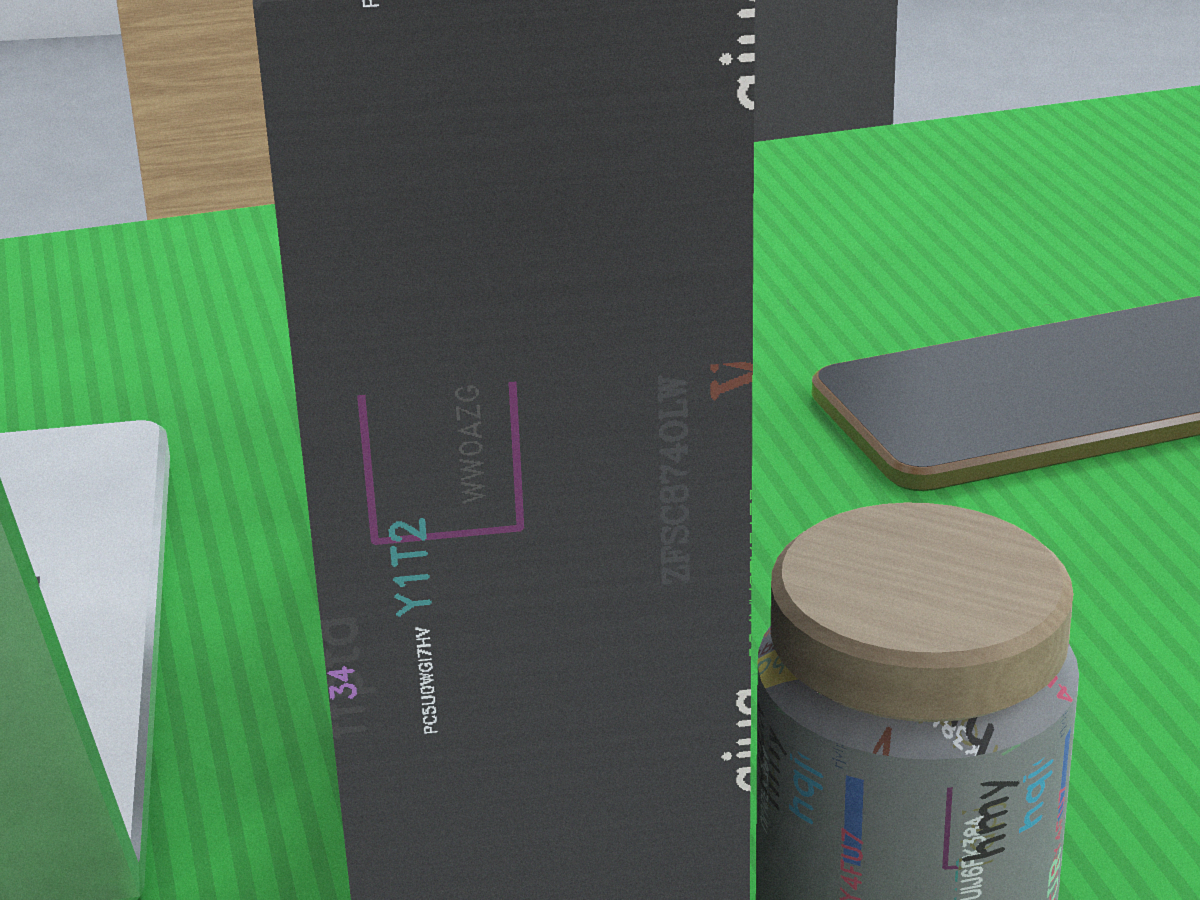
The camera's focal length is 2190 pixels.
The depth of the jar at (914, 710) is three hundred eighty-seven millimetres.
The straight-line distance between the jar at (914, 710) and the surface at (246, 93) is one thousand five hundred forty-two millimetres.
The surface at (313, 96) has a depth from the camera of two hundred forty-two millimetres.
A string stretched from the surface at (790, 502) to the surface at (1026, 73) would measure two thousand four hundred eighty millimetres.
